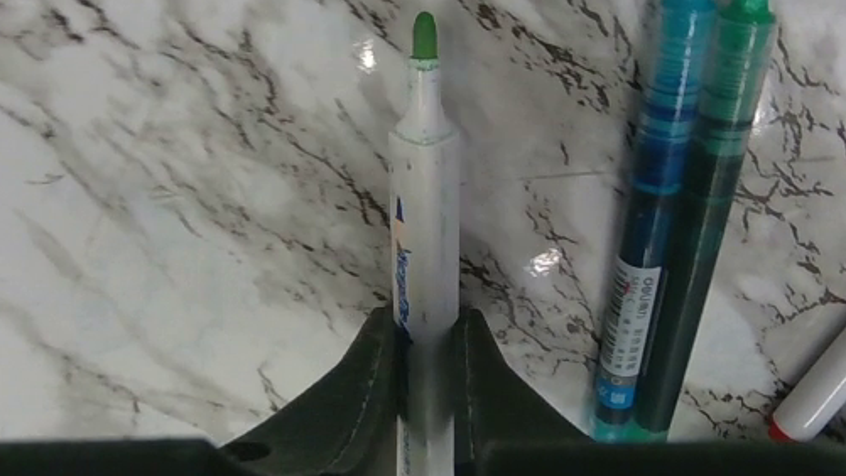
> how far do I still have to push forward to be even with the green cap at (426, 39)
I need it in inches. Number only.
0.6
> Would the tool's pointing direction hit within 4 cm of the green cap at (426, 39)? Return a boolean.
false
